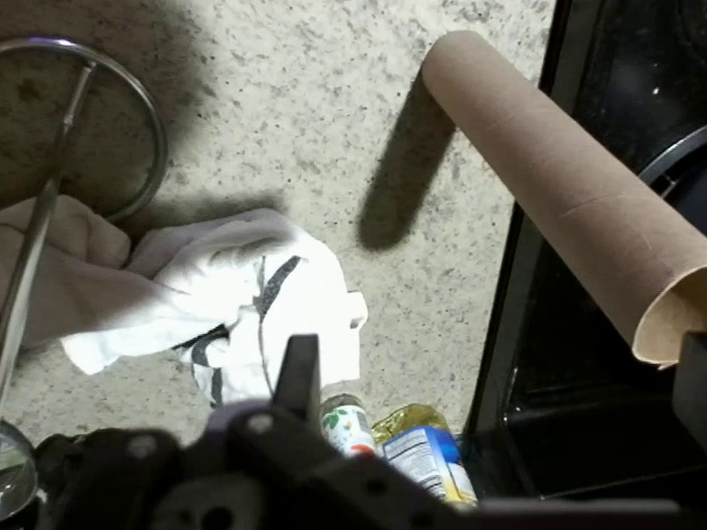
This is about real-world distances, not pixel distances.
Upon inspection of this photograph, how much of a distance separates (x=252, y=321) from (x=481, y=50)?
0.832ft

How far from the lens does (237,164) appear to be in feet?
1.559

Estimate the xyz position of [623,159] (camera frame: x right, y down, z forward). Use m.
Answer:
(0.206, -0.081, 0.501)

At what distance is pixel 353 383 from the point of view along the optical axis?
24.97 inches

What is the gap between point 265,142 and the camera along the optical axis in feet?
1.546

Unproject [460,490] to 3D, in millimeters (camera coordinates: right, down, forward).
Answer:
(98, 207, 597)

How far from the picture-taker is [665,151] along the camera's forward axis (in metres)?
0.504

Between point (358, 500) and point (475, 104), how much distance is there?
0.327 m

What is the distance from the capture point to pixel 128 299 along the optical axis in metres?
0.458

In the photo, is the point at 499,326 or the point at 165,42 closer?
the point at 165,42

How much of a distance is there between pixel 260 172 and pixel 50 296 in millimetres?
168

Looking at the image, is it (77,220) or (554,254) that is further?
(554,254)

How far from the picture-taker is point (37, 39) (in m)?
0.397

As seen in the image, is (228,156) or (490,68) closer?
(490,68)

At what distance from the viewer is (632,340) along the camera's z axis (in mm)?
249

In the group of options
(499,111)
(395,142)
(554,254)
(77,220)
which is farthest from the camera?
(554,254)

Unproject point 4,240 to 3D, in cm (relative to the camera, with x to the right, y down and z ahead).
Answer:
(-23.1, -1.6, 44.5)

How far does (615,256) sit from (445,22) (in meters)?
0.255

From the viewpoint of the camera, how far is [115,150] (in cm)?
44.8

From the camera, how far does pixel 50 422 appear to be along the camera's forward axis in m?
0.575

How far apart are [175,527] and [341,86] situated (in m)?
0.389

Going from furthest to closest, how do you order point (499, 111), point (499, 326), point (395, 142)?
1. point (499, 326)
2. point (395, 142)
3. point (499, 111)

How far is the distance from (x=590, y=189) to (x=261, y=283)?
0.279 metres
